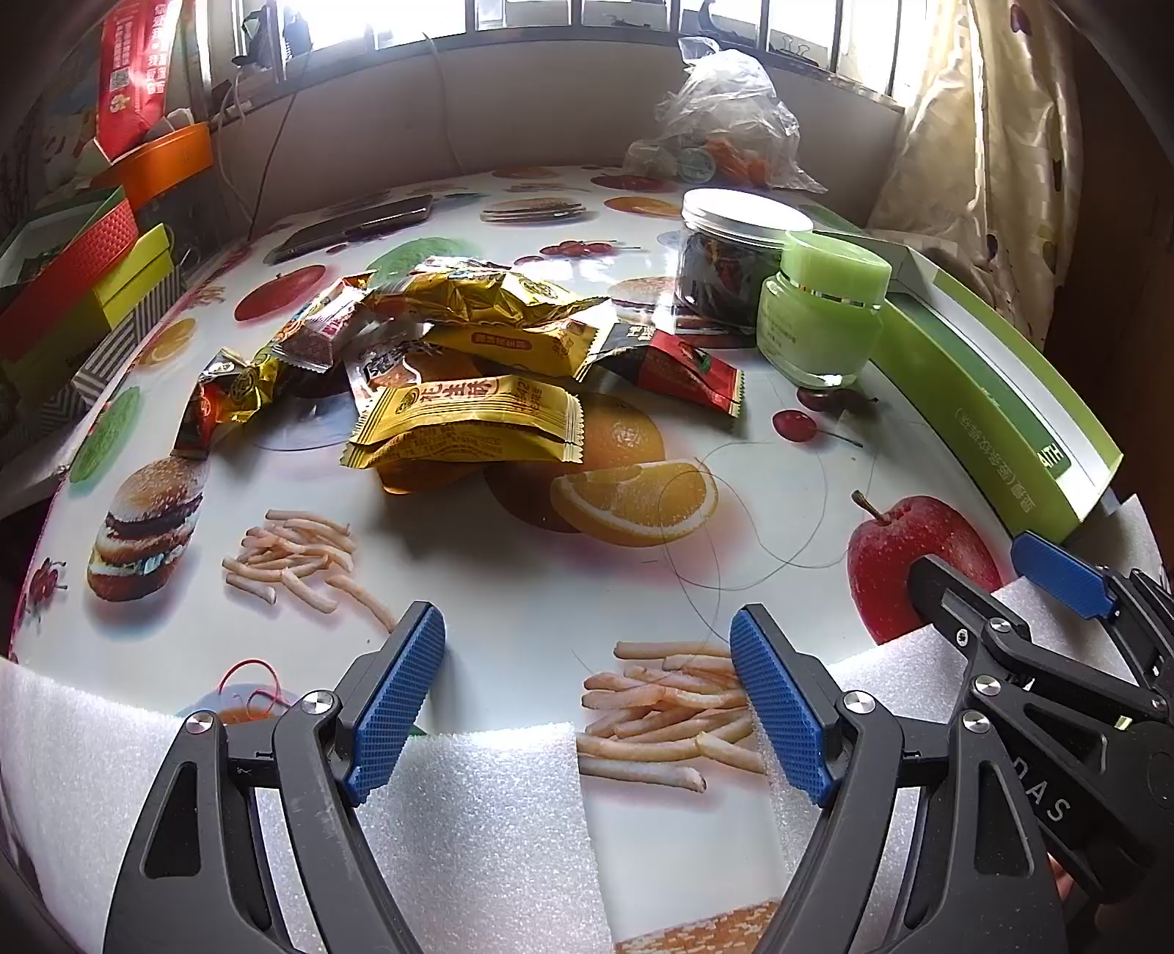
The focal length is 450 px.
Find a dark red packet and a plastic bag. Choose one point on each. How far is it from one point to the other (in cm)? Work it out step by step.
Dark red packet: pixel (654, 359), depth ~ 17.1 cm
Plastic bag: pixel (727, 127), depth ~ 37.7 cm
Offset across the image ~ 39.8 cm
Depth offset = 37.7 - 17.1 = 20.6 cm
Distance = sqrt(offset across the image**2 + depth offset**2) = sqrt(39.8**2 + 20.6**2) = 44.8 cm
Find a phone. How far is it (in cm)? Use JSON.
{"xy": [365, 223], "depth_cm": 33.0}
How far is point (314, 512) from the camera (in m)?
0.144
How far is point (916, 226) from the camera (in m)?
0.521
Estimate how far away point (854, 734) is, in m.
0.061
